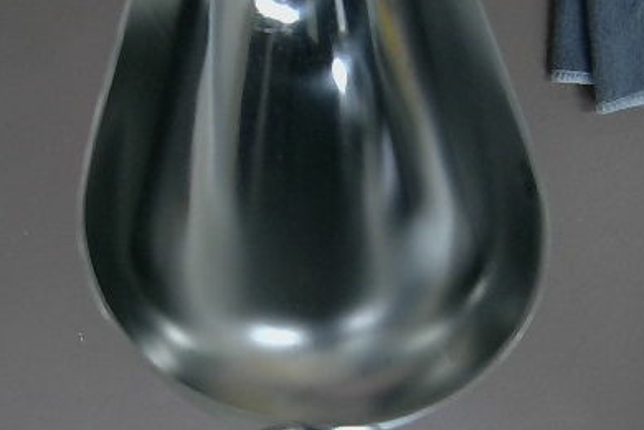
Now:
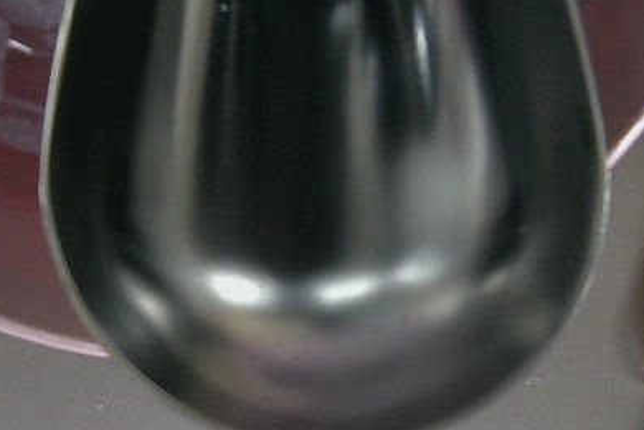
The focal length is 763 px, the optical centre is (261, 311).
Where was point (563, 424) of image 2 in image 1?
out of view
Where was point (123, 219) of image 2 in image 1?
moved
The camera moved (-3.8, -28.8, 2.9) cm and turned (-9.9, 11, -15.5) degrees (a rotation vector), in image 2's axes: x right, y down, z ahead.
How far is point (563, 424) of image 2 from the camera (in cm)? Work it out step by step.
Match in image 1: out of view, so can't triangulate
Depth by eye: about 31.9 cm
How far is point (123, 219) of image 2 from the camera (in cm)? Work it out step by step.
Match in image 1: it moved, so can't triangulate
Depth by eye: about 13.1 cm
